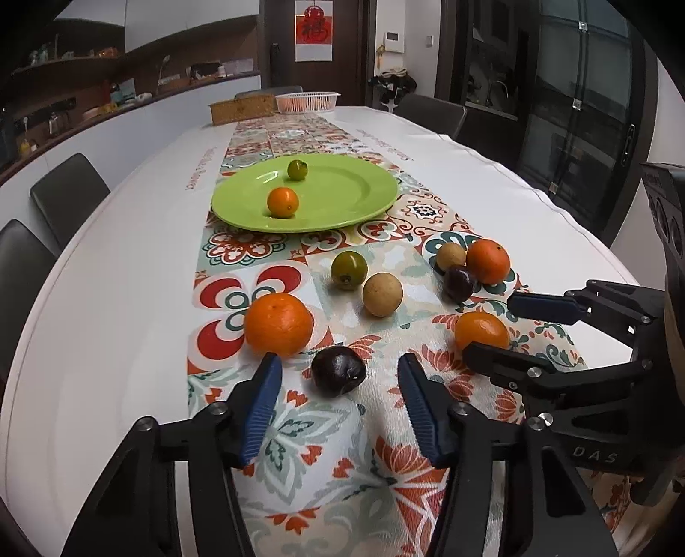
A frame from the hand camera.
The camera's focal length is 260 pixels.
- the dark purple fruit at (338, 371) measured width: 2.7 cm
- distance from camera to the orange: 13.9 cm
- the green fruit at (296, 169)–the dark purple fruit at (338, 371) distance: 27.3 cm
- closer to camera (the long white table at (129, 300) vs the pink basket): The long white table
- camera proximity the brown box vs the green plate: The green plate
